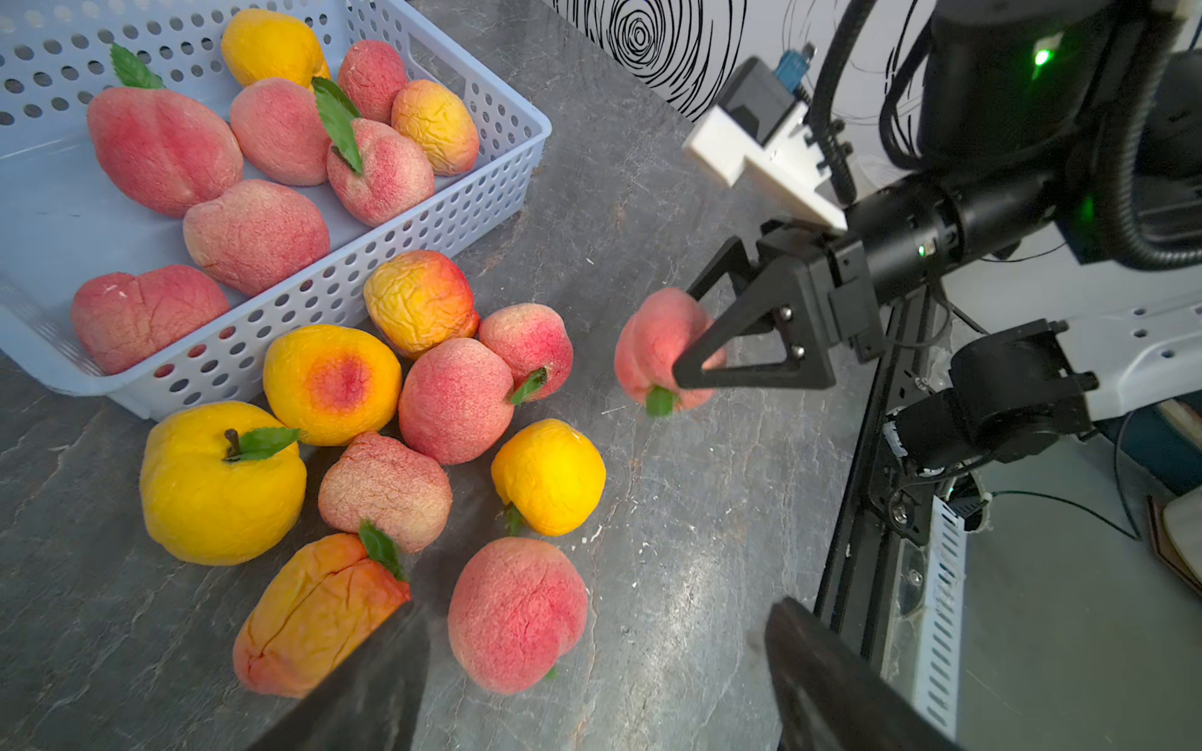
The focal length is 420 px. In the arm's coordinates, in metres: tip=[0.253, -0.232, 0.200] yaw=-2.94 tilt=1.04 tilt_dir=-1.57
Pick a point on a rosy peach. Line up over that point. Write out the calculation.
Rosy peach: pixel (516, 614)
Spot straight below the gripper: (509, 634)
Gap right in the image ≈ 0.002 m
Gap up in the image ≈ 0.008 m
Image right, in the arm's axes = (cos(yaw), sin(yaw)) = (cos(-2.94), sin(-2.94)) = (-0.980, -0.200)
Image up, in the arm's axes = (-sin(yaw), cos(yaw)) = (0.200, -0.980)
Move = gap right * image right + gap up * image up = 0.002 * (-0.980, -0.200) + 0.008 * (0.200, -0.980) = (0.000, -0.008) m
New position = tip + move = (0.253, -0.232) + (0.000, -0.008) = (0.253, -0.240) m
Length of the move = sqrt(0.000^2 + (-0.008)^2) = 0.008 m
Lined up already (within 0.02 m)? 0.008 < 0.02, so yes
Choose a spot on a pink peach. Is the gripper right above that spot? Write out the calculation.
Pink peach: pixel (651, 337)
Spot straight below the gripper: (509, 634)
Gap right in the image ≈ 0.056 m
Gap up in the image ≈ 0.136 m
Image right, in the arm's axes = (cos(yaw), sin(yaw)) = (cos(-2.94), sin(-2.94)) = (-0.980, -0.200)
Image up, in the arm's axes = (-sin(yaw), cos(yaw)) = (0.200, -0.980)
Move = gap right * image right + gap up * image up = 0.056 * (-0.980, -0.200) + 0.136 * (0.200, -0.980) = (-0.028, -0.144) m
New position = tip + move = (0.253, -0.232) + (-0.028, -0.144) = (0.225, -0.376) m
Length of the move = sqrt((-0.028)^2 + (-0.144)^2) = 0.147 m
Lined up (within 0.02 m)? 0.147 >= 0.02, so no
